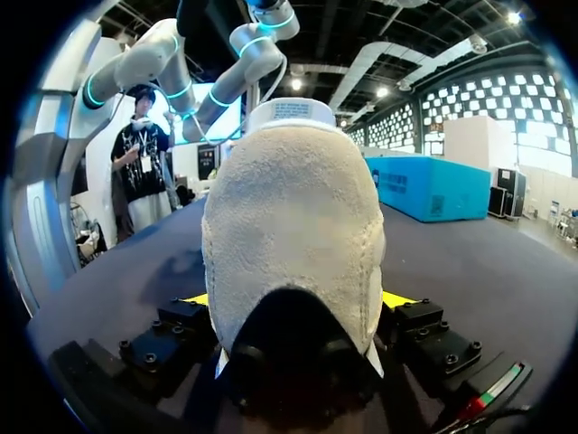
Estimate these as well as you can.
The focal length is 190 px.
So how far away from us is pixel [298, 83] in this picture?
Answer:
5162 mm.
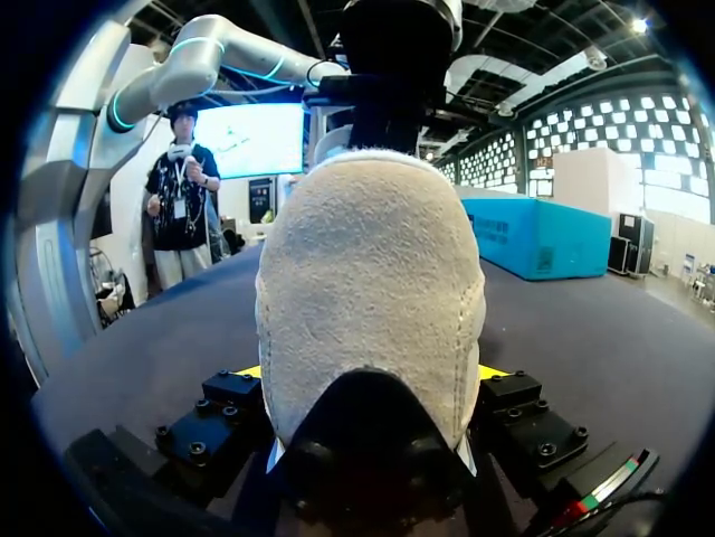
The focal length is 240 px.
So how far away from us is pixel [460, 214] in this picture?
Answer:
64 mm.
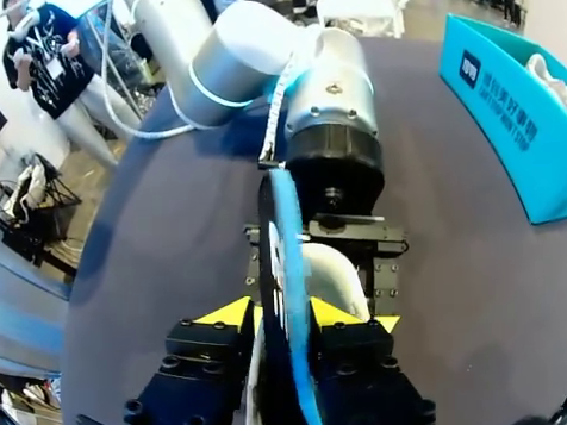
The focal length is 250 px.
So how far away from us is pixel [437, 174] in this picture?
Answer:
268 mm.
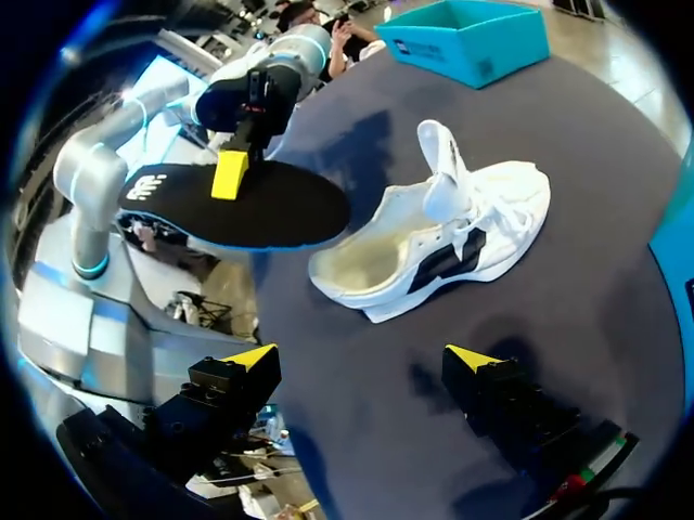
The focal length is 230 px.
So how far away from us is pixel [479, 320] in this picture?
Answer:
230 mm.
